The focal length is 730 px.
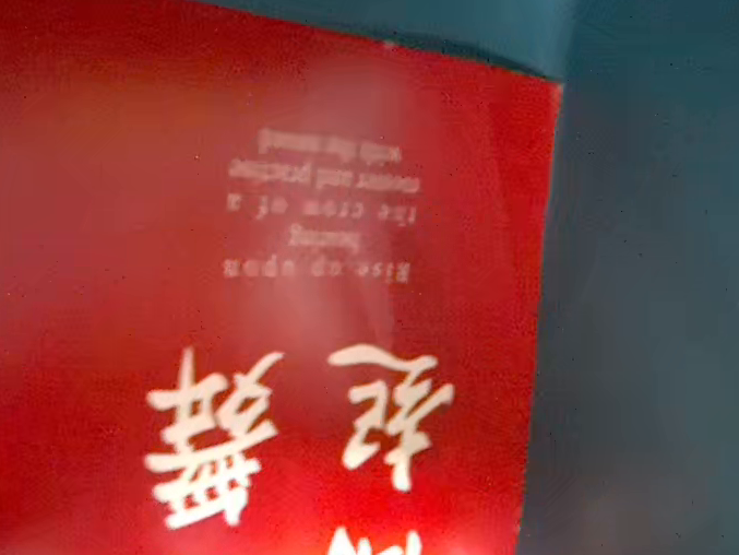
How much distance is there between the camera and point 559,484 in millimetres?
137

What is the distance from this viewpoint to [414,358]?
122 mm

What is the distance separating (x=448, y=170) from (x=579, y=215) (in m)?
0.03

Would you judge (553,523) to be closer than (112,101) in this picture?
No

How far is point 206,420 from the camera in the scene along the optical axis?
0.10 meters

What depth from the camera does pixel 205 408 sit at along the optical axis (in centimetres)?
9.9

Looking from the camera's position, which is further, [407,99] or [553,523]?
[553,523]

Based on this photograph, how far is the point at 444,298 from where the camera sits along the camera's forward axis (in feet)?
0.41

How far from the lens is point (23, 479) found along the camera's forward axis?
84 millimetres

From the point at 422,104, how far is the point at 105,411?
6.5 cm

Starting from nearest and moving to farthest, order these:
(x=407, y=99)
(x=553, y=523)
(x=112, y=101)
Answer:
(x=112, y=101) → (x=407, y=99) → (x=553, y=523)

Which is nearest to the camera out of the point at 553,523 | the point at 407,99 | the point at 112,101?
the point at 112,101

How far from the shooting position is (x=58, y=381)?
8.6 centimetres

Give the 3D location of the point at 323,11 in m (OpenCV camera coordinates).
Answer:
(-0.007, -0.034, 0.106)

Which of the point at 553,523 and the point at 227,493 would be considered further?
the point at 553,523

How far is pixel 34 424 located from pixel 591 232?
95 mm

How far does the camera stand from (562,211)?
0.449 ft

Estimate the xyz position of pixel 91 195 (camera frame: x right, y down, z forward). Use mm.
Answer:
(-34, -9, 87)

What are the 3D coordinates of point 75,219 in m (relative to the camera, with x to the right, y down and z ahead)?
(-0.036, -0.006, 0.086)

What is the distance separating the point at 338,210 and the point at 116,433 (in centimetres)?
4.4

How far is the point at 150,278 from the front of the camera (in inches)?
3.65
